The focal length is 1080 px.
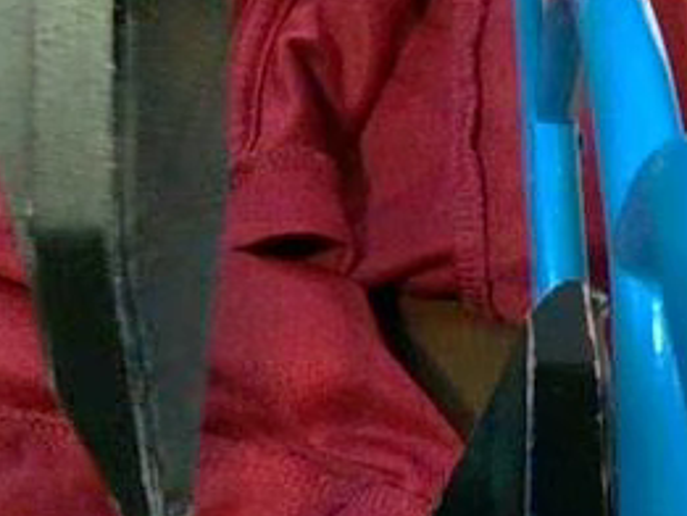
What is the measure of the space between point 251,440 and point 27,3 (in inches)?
7.19

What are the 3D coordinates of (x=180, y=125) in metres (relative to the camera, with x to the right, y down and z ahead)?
(-0.014, -0.012, 0.096)

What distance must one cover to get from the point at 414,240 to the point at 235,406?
0.06 metres

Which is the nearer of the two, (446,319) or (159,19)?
(159,19)

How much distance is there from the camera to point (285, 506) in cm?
25.1

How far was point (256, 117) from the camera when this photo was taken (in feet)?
0.91

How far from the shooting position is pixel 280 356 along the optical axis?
9.88 inches

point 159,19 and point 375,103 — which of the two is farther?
point 375,103

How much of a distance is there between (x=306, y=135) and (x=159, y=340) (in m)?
0.18

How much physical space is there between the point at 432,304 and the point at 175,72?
20.2cm

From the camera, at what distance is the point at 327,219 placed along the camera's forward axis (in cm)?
26.6

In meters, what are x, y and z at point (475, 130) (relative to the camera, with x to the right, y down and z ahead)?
(0.034, -0.033, 0.270)

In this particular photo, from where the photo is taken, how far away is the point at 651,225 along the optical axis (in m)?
0.06

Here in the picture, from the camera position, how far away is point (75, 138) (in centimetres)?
8.6

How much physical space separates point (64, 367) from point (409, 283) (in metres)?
0.20

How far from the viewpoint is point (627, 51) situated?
0.235ft

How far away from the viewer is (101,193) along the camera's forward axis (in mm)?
87

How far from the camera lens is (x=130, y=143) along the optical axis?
0.09m

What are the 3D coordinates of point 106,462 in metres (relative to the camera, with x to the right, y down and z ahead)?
(-0.020, 0.017, 0.098)

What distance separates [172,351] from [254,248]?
172 millimetres
